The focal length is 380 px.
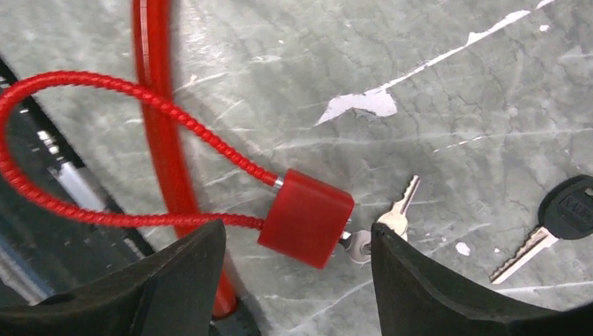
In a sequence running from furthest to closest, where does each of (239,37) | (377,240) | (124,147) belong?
(124,147) > (239,37) > (377,240)

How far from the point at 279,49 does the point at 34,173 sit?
129mm

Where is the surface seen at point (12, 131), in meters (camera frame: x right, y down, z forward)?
(-0.127, -0.016, 0.175)

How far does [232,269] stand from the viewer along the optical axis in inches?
7.51

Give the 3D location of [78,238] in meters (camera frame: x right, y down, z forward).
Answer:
(-0.108, 0.035, 0.192)

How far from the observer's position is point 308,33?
14.8cm

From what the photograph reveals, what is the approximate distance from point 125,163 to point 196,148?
3.5cm

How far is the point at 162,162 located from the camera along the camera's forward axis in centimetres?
16.4

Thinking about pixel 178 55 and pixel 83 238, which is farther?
pixel 83 238

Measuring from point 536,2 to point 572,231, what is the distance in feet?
0.315

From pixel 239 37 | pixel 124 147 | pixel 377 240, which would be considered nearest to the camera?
pixel 377 240

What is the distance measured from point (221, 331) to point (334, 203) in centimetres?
8.9

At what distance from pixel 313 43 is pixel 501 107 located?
79mm

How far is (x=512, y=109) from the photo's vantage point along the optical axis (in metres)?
0.150

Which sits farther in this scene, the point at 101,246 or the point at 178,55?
the point at 101,246

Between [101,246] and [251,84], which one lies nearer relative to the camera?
[251,84]

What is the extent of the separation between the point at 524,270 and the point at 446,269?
112 millimetres

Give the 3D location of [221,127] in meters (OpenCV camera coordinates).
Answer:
(-0.032, -0.017, 0.165)

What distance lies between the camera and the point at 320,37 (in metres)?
0.148

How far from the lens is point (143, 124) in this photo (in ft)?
0.527

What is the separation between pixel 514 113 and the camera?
0.493 feet

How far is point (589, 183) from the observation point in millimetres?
150

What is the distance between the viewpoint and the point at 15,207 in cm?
18.9
